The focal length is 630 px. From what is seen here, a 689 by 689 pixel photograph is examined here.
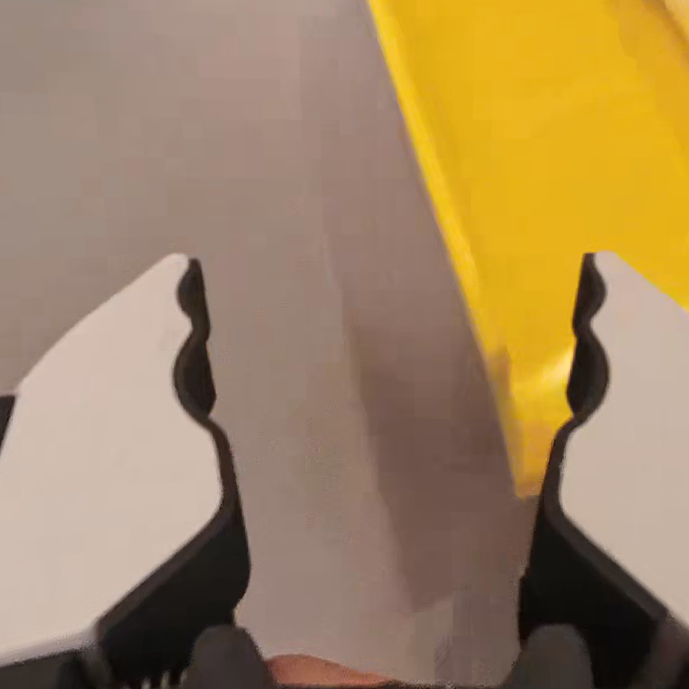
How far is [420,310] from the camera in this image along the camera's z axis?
24.6 cm

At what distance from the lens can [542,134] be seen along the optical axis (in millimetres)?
266

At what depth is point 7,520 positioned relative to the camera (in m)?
0.076

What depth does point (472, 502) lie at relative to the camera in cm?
21.4

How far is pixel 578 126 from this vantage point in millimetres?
264

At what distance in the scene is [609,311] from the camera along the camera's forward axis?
3.93 inches

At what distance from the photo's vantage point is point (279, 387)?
24.6 centimetres
